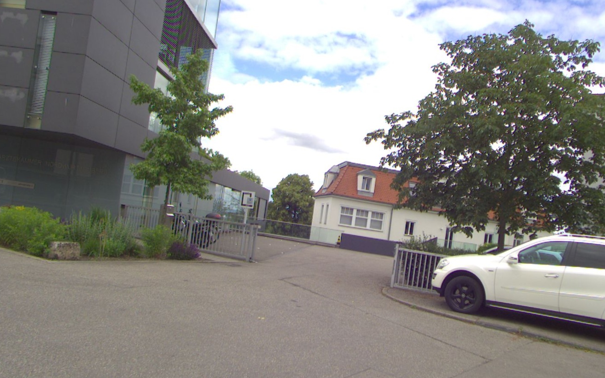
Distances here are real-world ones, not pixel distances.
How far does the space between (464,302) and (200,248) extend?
29.4 ft

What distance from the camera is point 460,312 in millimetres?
8612

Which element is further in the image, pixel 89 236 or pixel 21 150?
pixel 21 150

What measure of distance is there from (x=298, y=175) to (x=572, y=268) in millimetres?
66226

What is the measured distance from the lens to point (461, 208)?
11395 mm

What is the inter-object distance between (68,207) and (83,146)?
2178 mm

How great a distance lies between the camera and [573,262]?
7.78m

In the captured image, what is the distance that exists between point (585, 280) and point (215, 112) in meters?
9.58

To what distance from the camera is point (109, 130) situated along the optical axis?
14.7m

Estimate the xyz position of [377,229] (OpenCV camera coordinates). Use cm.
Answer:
(658, 346, 3925)

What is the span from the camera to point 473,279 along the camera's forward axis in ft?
28.1

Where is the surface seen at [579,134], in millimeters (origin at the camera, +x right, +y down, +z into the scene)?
(6521, -1248, 10323)

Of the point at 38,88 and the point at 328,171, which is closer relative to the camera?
the point at 38,88

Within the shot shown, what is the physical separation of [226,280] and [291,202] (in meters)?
61.2

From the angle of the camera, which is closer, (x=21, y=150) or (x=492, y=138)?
(x=492, y=138)

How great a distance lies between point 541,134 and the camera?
11.2 m

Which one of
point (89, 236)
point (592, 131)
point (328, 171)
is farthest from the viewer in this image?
point (328, 171)

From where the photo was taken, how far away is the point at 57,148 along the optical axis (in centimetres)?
1663

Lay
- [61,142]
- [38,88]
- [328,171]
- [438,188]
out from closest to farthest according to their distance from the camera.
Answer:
[438,188]
[38,88]
[61,142]
[328,171]

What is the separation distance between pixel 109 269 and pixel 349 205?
31.0m

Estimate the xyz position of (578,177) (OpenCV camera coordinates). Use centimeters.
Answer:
(699, -28, 1104)

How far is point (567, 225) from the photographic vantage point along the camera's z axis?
10.4m

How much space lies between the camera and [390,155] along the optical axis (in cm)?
1362
